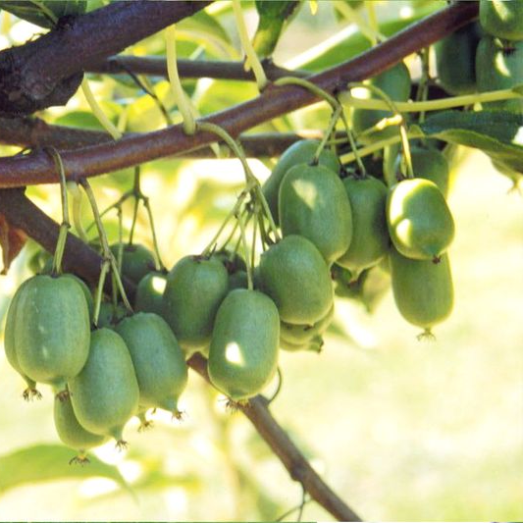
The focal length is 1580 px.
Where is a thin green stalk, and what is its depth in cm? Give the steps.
Location: (427, 104)
Edges: (340, 102), (521, 96)
Size in the image = sqrt((521 - 340)**2 + (102 - 96)**2) = 181 px
Physical size ~ 5.2 cm
Distance from the camera = focal length * physical size / size in the image = 1580 * 5.2 / 181 = 45.4 cm
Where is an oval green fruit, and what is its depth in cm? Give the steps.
Location: (12, 344)
Edges: (19, 287), (26, 399)
Size in the image = sqrt((26 - 19)**2 + (399 - 287)**2) = 112 px
Physical size ~ 2.9 cm
Distance from the camera = focal length * physical size / size in the image = 1580 * 2.9 / 112 = 40.9 cm
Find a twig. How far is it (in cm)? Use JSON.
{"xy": [91, 272], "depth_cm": 44.8}
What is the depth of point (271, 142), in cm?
50.3
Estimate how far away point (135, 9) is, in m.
0.423
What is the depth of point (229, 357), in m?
0.407
